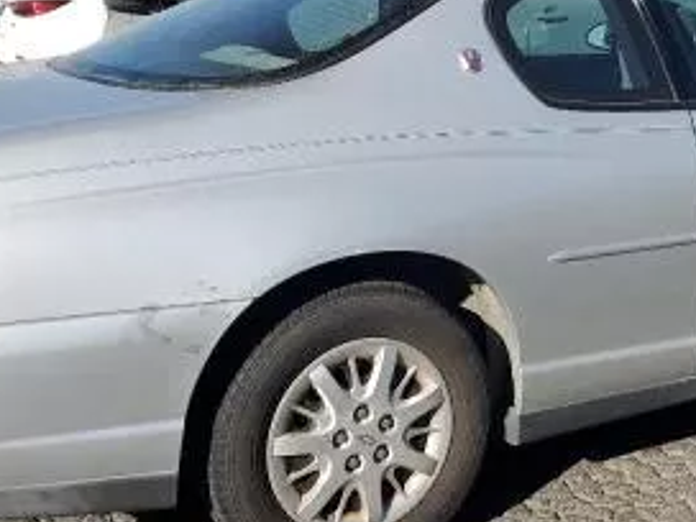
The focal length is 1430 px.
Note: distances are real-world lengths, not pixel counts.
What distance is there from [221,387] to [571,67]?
1.22 m

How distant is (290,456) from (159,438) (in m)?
0.31

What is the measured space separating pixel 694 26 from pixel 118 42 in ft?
5.37

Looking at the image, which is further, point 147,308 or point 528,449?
point 528,449

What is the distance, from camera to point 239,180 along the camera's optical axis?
3.18 m

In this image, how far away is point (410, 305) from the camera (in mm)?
3347

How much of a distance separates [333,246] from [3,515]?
91cm

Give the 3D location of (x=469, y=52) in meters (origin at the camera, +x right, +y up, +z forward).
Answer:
(0.30, 0.52, 3.51)

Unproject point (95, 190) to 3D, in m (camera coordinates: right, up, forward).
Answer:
(-0.53, 0.15, 3.09)

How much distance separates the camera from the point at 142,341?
10.2 feet

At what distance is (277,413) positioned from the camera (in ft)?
10.7

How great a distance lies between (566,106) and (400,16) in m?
0.47

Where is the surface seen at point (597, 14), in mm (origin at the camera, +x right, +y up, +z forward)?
(663, 658, 3737)

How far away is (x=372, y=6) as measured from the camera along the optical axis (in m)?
3.65

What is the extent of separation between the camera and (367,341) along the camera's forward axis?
10.9 feet

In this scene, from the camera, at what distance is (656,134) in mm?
3601

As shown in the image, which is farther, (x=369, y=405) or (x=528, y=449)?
(x=528, y=449)

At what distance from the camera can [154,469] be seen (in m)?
3.22

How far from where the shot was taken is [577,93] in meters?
3.59

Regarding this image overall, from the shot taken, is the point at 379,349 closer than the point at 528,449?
Yes

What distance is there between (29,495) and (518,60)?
5.10ft
